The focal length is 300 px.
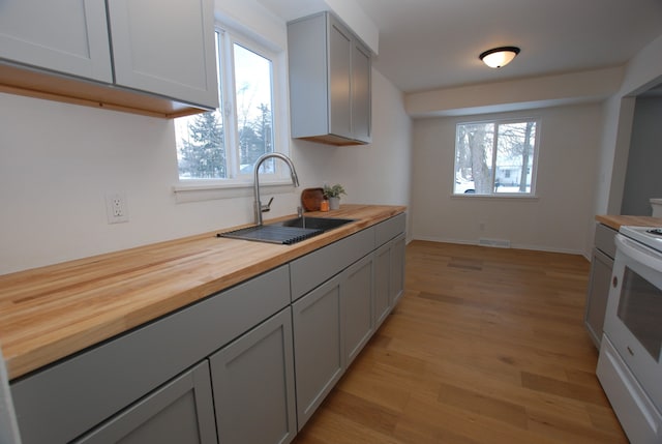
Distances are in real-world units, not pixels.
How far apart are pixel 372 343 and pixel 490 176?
3902 millimetres

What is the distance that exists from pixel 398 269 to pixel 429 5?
2.08m

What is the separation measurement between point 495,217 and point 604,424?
3.83 m

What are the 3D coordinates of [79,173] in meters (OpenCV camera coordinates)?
(-0.92, -0.18, 1.09)

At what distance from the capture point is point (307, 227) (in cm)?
210

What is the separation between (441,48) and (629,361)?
289 centimetres

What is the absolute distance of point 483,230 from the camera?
5.00 meters

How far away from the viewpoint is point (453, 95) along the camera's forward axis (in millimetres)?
4344

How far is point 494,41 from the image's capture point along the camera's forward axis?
285 centimetres

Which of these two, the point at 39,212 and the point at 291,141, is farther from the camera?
the point at 291,141

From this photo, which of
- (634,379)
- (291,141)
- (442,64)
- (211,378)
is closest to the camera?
(211,378)

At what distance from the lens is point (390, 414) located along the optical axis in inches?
61.5

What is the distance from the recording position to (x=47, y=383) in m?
0.54

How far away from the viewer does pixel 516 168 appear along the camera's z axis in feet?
15.5

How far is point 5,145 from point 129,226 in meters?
0.44

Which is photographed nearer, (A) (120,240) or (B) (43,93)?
(B) (43,93)

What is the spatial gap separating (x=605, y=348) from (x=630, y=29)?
9.12 ft

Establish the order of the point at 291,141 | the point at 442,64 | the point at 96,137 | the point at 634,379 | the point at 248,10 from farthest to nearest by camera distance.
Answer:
1. the point at 442,64
2. the point at 291,141
3. the point at 248,10
4. the point at 634,379
5. the point at 96,137

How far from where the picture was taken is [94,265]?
40.8 inches

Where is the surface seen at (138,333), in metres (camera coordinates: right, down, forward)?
(-0.44, 0.25, 0.68)

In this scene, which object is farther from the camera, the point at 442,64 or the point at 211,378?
the point at 442,64

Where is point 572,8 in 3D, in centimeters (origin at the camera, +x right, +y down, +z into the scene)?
(185, -163, 229)

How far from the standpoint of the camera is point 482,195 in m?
4.95
